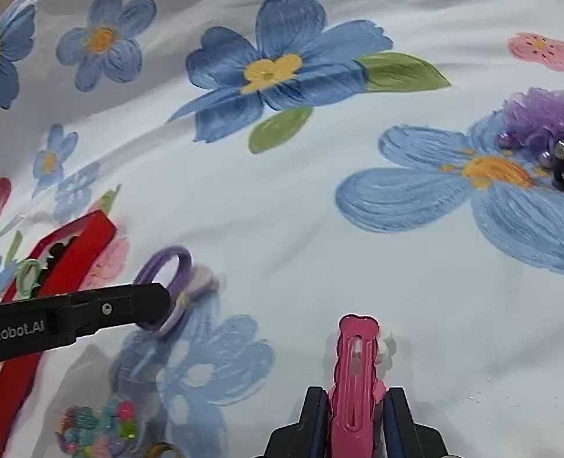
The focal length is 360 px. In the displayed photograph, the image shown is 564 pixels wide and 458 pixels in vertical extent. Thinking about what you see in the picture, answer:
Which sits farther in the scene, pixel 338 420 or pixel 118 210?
pixel 118 210

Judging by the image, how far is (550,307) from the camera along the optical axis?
105 millimetres

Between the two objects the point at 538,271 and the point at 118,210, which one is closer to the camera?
the point at 538,271

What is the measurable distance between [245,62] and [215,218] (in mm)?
296

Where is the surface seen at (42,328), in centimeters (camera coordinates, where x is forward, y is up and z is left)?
(10.9, -3.0, 9.1)

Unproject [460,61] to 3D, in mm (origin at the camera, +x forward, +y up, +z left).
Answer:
(302, 179, -165)

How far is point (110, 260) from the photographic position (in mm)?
287

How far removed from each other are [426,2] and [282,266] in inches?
15.86

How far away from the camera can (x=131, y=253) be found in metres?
0.27

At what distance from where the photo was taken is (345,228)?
0.591 feet

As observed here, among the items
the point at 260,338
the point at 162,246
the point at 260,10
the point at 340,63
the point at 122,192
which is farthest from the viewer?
the point at 260,10

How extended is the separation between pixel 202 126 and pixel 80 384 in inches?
11.19

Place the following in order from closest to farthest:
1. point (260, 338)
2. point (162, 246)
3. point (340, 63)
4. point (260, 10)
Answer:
point (260, 338) → point (162, 246) → point (340, 63) → point (260, 10)

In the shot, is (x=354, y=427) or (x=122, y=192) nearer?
(x=354, y=427)

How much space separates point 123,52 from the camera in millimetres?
467

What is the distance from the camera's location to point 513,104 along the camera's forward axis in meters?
0.19

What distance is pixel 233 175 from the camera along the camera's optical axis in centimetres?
28.0

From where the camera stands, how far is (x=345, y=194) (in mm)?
196

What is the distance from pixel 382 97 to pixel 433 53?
0.09 metres

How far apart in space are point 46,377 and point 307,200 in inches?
9.27

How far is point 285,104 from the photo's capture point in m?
0.34

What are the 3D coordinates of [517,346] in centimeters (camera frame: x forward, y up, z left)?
(10.3, -4.0, -8.3)

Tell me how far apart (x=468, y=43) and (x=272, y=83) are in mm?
222
